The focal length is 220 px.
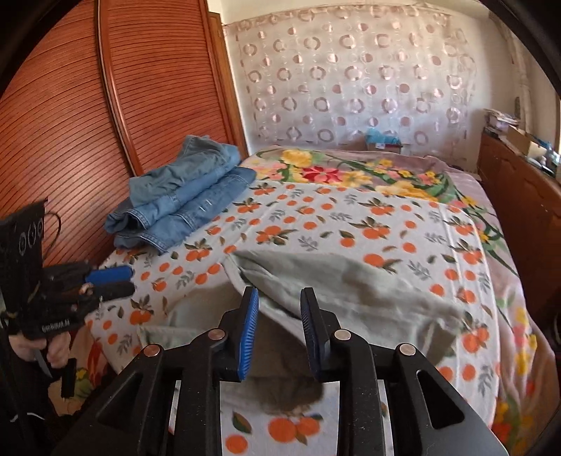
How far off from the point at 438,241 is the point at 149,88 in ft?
3.75

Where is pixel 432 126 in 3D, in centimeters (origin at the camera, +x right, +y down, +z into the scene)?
(137.0, -100.8, 137.0)

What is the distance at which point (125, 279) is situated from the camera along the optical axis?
7.32 inches

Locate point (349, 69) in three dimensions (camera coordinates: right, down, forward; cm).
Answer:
(61.3, -148.1, 139.2)

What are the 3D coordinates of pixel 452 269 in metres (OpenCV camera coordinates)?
(0.244, 0.042, 0.229)

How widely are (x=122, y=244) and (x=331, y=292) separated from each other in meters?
0.40

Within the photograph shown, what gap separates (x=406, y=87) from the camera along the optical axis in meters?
1.28

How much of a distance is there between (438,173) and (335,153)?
2.177ft

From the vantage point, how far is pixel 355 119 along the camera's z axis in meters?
1.69

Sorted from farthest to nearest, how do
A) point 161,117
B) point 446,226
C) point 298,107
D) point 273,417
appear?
1. point 298,107
2. point 161,117
3. point 446,226
4. point 273,417

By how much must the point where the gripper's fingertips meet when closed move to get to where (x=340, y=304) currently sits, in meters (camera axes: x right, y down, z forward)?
(0.054, 0.022, 0.052)

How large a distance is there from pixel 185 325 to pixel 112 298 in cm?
8.5

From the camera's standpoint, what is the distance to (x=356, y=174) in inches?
40.43

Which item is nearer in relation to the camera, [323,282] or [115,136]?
[323,282]

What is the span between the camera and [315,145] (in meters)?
2.02

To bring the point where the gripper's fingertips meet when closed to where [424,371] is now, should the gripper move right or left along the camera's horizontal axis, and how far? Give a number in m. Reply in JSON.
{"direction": "right", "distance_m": 0.049}

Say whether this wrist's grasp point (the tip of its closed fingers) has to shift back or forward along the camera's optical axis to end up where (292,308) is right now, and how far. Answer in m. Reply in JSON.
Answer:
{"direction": "forward", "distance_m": 0.043}

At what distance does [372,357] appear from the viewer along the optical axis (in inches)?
2.43

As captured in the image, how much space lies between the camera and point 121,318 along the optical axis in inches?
9.99

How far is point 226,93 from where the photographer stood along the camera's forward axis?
1114 mm

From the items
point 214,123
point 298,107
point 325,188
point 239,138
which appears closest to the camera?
point 325,188

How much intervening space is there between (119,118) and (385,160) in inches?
54.40

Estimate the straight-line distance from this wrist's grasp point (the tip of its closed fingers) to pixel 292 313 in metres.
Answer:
0.05

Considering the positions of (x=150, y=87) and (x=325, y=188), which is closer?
(x=325, y=188)

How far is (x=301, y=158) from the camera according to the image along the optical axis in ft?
4.01

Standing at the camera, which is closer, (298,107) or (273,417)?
(273,417)

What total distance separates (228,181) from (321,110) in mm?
1791
